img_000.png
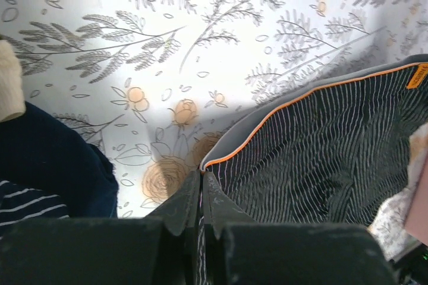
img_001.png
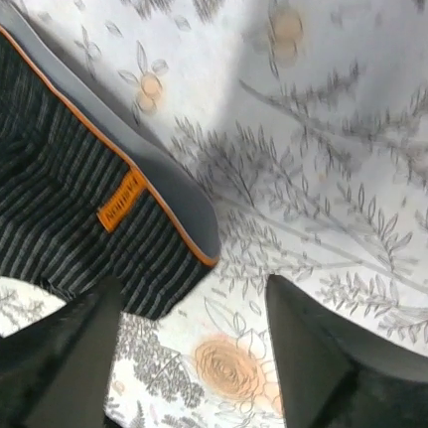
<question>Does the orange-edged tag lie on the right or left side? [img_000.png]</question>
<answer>Right.</answer>
